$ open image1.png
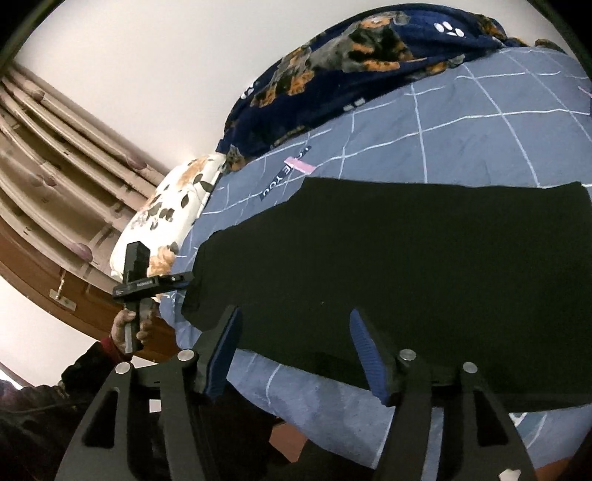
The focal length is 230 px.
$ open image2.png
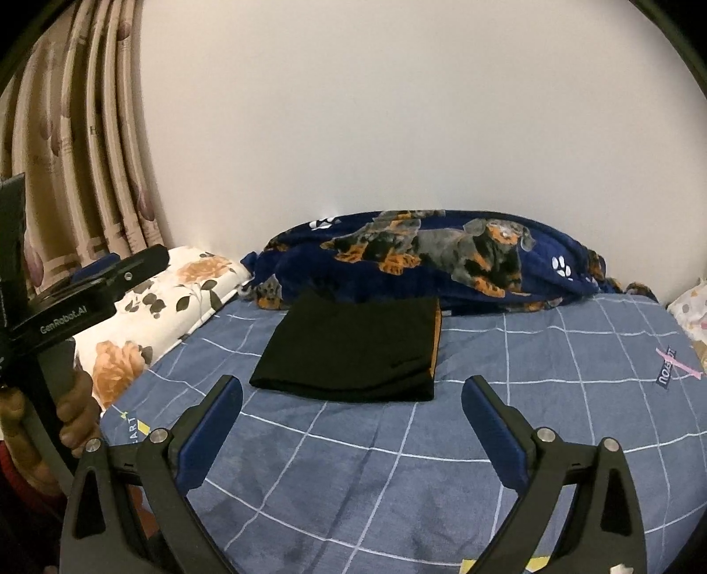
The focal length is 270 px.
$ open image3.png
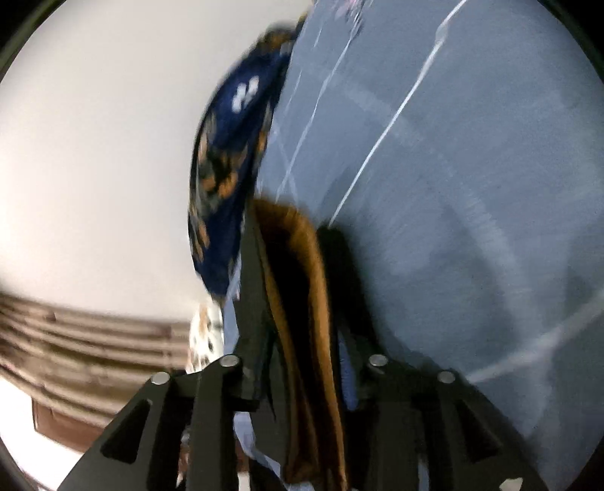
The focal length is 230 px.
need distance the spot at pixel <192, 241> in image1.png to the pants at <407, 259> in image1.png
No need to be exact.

Around 58 cm, point to point.

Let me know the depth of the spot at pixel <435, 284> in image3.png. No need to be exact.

About 8 cm.

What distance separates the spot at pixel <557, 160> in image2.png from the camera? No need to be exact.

Approximately 45 cm.

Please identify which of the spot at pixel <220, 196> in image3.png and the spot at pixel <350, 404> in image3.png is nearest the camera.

The nearer one is the spot at pixel <350, 404> in image3.png.

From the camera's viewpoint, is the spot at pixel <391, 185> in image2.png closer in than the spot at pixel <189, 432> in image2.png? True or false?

false

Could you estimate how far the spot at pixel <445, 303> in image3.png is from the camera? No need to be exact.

7 cm or so.

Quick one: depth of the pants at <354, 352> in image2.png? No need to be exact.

I'd estimate 43 cm.

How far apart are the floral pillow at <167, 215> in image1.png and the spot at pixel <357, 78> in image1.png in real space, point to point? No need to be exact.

My estimate is 72 cm.

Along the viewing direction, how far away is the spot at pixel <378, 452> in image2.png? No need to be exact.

28 cm, roughly.

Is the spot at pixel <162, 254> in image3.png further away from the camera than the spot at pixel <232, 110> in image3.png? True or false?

true

